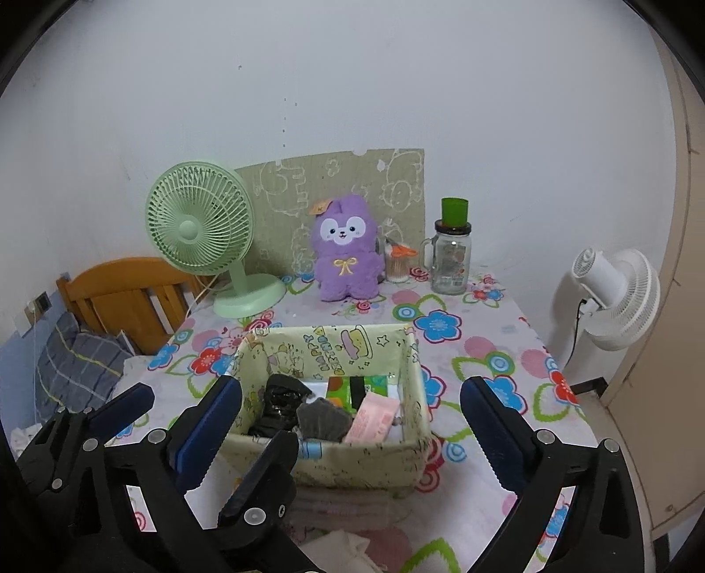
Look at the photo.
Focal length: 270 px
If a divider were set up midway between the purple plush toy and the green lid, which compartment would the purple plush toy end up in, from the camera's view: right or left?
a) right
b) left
b
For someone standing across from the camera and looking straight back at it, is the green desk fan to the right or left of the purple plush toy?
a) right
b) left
a
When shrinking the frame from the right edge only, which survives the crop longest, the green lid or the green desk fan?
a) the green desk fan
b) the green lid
a
